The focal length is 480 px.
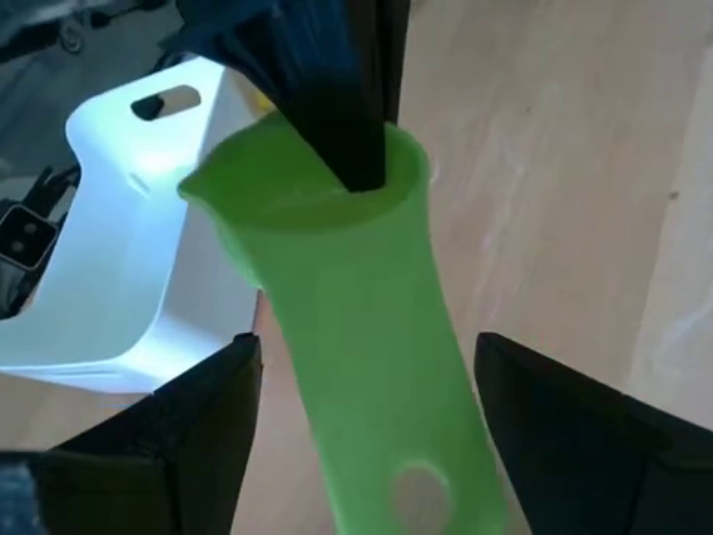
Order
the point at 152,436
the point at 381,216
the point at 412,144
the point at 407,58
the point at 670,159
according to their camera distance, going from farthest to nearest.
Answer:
the point at 407,58 > the point at 670,159 > the point at 412,144 > the point at 381,216 > the point at 152,436

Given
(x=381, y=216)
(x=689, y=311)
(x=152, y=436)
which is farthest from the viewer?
(x=689, y=311)

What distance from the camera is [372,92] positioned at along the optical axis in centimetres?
13.8

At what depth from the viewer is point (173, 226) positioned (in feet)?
1.164

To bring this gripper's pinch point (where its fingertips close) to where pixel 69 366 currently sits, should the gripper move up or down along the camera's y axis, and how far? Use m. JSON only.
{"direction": "down", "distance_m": 0.026}

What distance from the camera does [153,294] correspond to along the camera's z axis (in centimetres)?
32.8

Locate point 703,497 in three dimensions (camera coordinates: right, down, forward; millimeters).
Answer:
(36, 24, 53)

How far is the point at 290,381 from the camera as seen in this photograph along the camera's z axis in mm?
258

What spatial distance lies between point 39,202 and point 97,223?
116 mm

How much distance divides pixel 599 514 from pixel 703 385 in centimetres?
16.2

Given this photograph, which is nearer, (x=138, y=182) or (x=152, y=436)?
(x=152, y=436)

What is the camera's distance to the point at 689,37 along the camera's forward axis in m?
0.273

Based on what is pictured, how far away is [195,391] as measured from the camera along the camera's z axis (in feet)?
0.240

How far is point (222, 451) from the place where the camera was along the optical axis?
75 millimetres

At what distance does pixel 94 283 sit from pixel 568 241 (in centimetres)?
29.9

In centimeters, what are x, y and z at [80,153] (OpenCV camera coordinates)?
(-19.9, -8.2, 33.2)

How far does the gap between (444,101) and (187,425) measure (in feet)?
0.965

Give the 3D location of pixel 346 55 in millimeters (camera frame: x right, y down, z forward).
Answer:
(-3, -56, 127)

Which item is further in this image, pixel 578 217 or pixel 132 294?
pixel 132 294

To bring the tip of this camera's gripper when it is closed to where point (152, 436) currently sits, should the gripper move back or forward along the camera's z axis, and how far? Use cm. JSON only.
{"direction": "back", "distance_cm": 5.0}

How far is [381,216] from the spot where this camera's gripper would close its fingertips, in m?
0.039

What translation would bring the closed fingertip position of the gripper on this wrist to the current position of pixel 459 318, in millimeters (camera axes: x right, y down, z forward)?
(48, 6, 132)

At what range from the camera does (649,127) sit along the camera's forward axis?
0.256 m

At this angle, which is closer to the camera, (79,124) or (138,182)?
(79,124)

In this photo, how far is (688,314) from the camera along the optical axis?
209mm

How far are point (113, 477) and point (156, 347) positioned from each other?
0.590 feet

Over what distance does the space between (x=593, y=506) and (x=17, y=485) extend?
0.071m
